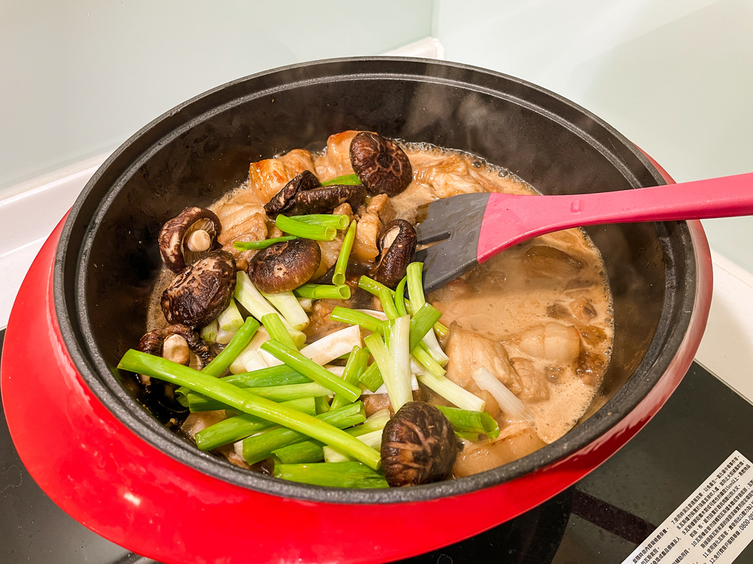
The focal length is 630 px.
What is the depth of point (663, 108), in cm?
41.3
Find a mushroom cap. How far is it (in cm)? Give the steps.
Location: (418, 446)
Opposite edges: (407, 485), (429, 404)
Apparent span = sqrt((429 - 407)^2 + (485 - 404)^2) = 84 px
Physical span ≈ 3.2 cm
Distance from the camera = focal length * physical span / apparent span = 630 * 3.2 / 84 = 24.0 cm
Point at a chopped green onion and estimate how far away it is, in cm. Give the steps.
Location: (246, 403)
Opposite edges: (124, 355), (379, 460)
Apparent span = sqrt((379 - 124)^2 + (460 - 355)^2) = 276 px
Physical span ≈ 11.6 cm
Distance from the camera = focal length * physical span / apparent span = 630 * 11.6 / 276 = 26.5 cm
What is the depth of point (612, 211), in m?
0.282
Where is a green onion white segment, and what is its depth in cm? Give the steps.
Location: (504, 397)
Opposite edges: (476, 371), (533, 424)
Apparent span = sqrt((533 - 476)^2 + (424 - 371)^2) = 78 px
Physical span ≈ 3.7 cm
Distance from the camera = focal length * physical span / apparent span = 630 * 3.7 / 78 = 29.9 cm
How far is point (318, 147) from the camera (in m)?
0.416
